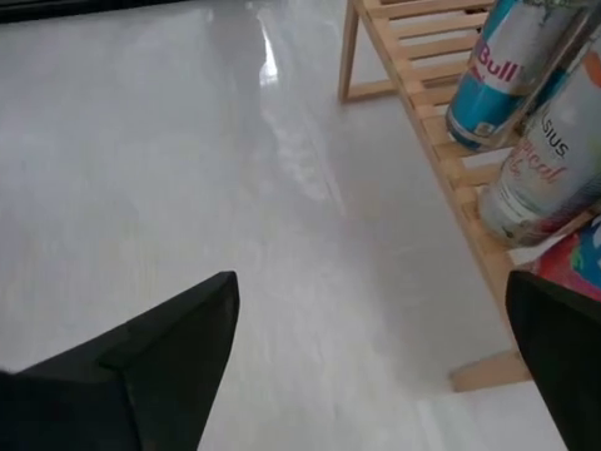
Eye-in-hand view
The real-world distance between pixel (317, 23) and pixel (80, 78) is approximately 344 mm.
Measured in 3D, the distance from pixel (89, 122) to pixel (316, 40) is 330 mm.
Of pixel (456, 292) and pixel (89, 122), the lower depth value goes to pixel (456, 292).
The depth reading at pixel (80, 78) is 576 mm.
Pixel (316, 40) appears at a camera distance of 606 mm.
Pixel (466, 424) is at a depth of 378 mm.
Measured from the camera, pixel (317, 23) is 624 mm away.
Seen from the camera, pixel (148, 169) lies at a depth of 509 mm.
